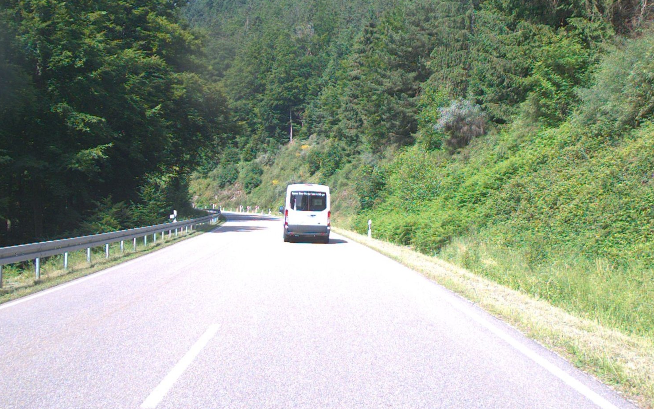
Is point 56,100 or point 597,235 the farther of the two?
point 56,100

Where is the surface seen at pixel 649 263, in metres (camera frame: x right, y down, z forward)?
(5.80, 1.00, 12.76)

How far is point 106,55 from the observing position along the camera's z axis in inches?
2414

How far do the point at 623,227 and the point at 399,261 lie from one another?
7191 millimetres

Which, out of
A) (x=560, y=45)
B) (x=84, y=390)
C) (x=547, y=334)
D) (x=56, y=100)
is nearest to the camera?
(x=84, y=390)

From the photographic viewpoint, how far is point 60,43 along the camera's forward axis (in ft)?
174

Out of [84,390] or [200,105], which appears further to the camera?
[200,105]

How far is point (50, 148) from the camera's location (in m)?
51.7

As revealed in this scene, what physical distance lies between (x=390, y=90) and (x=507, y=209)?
50.2 metres

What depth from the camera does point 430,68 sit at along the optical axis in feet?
213

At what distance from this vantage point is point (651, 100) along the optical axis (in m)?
21.4

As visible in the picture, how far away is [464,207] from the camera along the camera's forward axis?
30407 millimetres

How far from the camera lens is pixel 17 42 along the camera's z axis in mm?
51125

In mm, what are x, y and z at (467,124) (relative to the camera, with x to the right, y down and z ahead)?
(9037, -4876, 46024)

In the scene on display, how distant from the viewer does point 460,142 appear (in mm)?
48220

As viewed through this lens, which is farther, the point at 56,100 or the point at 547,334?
the point at 56,100

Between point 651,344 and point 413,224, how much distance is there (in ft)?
82.7

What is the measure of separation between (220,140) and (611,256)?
65.3 m

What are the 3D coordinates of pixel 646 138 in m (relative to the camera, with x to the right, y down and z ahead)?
(8.38, -1.64, 18.64)

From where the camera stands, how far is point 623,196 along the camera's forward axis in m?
17.4

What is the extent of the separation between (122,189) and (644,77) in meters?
53.6

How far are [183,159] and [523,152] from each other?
50958mm

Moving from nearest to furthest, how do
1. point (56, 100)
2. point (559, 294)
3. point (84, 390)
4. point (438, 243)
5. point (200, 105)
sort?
point (84, 390) < point (559, 294) < point (438, 243) < point (56, 100) < point (200, 105)
